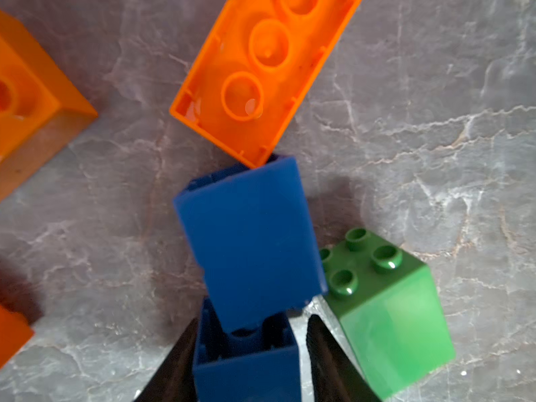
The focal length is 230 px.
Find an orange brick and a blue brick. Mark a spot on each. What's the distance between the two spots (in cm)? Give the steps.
Orange brick: at (264, 76), depth ≈ 7.0 cm
Blue brick: at (247, 244), depth ≈ 5.9 cm
Offset in the image plane ≈ 4.7 cm
Depth offset = 7.0 − 5.9 = 1.1 cm
Straight-line distance = √(offset in the image plane² + depth offset²) = √(4.7² + 1.1²) = 4.8 cm
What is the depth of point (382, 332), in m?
0.07
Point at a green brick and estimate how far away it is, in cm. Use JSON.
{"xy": [386, 306], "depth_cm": 7.0}
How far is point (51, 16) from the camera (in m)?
0.07
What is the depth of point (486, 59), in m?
0.09
